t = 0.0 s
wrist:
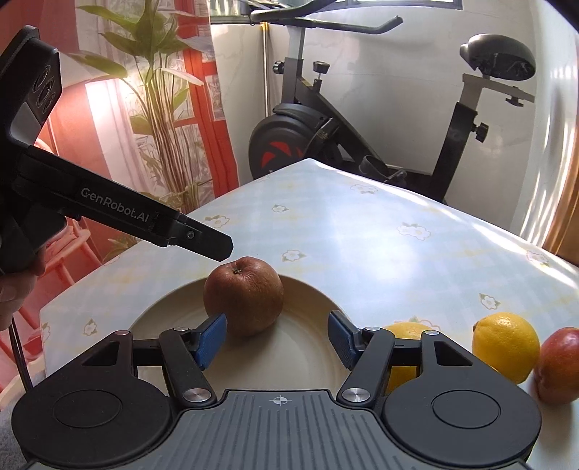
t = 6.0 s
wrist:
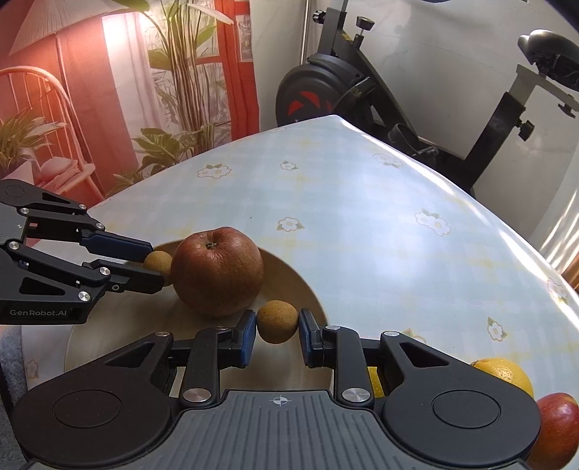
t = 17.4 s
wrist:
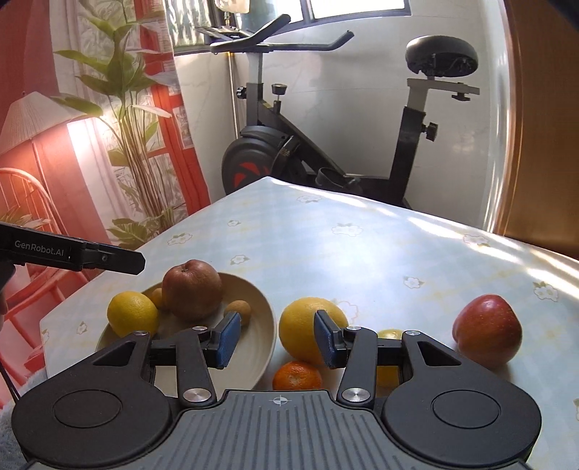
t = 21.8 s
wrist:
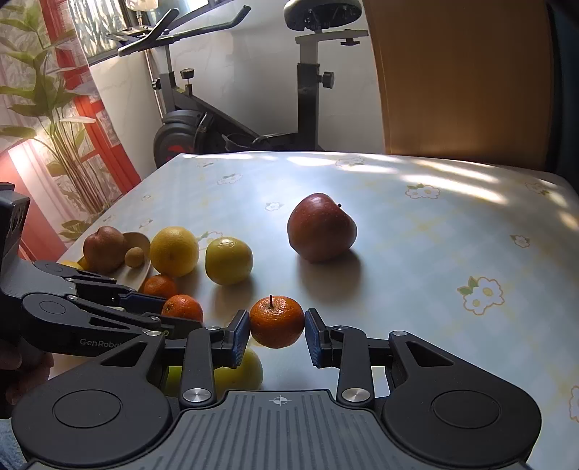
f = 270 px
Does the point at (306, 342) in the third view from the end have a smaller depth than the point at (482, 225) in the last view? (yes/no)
yes
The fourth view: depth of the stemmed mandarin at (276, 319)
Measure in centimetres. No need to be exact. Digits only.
14
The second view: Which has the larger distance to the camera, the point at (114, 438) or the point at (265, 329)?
point at (265, 329)
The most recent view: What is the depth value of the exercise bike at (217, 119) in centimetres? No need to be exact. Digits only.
91
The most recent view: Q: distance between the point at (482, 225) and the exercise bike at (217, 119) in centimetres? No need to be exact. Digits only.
94
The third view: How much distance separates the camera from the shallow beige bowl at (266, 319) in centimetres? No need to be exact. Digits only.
25
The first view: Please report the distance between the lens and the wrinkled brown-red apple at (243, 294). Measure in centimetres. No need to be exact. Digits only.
20
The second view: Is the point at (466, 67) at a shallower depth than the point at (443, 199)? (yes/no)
no
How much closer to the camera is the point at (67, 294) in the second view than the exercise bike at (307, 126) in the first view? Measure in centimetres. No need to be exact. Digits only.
76
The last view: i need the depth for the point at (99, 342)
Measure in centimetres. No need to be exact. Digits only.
12
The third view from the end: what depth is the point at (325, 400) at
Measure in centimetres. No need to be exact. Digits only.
5
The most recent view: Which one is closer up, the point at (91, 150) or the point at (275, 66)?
point at (91, 150)
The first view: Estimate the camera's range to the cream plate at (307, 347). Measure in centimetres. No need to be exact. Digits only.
21
